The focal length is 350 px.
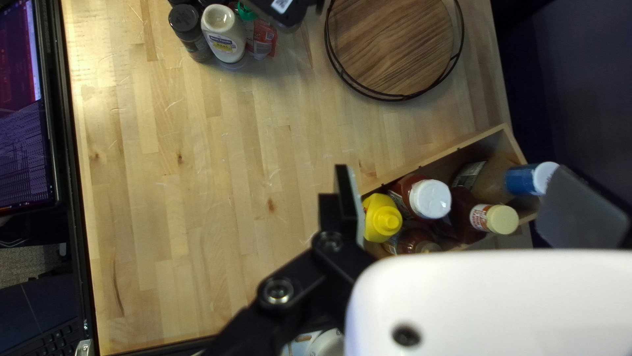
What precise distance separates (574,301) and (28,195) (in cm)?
72.7

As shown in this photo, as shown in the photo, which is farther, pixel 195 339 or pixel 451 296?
pixel 195 339

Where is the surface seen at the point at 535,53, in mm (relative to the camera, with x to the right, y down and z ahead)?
(503, -264, 768)

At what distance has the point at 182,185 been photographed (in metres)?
0.584

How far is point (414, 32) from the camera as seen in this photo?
1.996ft

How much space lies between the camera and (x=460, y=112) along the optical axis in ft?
2.080

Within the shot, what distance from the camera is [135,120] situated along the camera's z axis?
58.4cm

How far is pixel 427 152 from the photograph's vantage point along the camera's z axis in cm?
62.4

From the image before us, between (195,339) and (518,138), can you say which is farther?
(518,138)

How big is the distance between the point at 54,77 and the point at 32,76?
3.6 cm

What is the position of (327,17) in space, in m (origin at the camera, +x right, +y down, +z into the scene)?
(0.032, -0.267, 0.596)

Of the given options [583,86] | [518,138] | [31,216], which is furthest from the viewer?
[518,138]

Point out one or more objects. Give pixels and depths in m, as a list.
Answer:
- round wooden tray [395,46]: 0.604 m

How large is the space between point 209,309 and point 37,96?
44.7 centimetres

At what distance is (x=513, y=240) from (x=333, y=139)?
373 millimetres

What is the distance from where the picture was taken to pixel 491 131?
19.88 inches

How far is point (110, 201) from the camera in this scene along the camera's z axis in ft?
1.880

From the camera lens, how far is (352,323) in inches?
3.18
